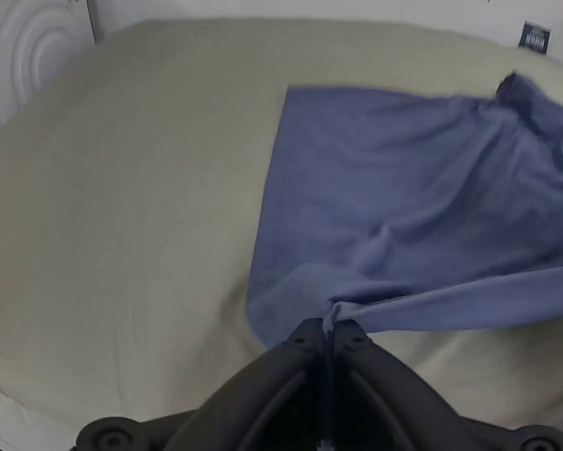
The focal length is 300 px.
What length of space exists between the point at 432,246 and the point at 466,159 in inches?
6.02

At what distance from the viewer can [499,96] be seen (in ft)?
1.40

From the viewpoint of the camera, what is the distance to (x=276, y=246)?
0.27 m

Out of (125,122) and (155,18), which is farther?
(155,18)

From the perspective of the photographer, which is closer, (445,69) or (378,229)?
(378,229)

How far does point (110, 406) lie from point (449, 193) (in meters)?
0.37

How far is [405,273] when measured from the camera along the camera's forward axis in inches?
9.53

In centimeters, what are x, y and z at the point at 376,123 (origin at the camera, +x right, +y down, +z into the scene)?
(12.6, -13.8, 38.1)

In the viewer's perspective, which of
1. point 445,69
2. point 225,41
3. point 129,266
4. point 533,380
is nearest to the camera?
point 533,380

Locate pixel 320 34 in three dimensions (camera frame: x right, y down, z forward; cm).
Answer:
(9.0, -51.2, 70.3)

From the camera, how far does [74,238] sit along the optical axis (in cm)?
28.5

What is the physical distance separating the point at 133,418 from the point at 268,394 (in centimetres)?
18.2

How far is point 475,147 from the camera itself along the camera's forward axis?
0.34 metres

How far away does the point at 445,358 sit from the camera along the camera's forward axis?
0.20 meters

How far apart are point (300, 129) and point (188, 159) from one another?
0.486ft

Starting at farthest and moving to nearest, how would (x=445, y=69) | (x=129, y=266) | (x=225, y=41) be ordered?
(x=225, y=41), (x=445, y=69), (x=129, y=266)

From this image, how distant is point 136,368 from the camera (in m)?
0.21

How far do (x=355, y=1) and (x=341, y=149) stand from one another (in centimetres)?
92.0

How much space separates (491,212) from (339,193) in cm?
16.8

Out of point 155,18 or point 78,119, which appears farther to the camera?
point 155,18

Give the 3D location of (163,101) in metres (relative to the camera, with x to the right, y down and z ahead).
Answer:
(-0.202, -0.199, 0.457)

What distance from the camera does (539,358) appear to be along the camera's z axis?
18.3 cm

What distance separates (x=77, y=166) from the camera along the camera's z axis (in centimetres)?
36.1
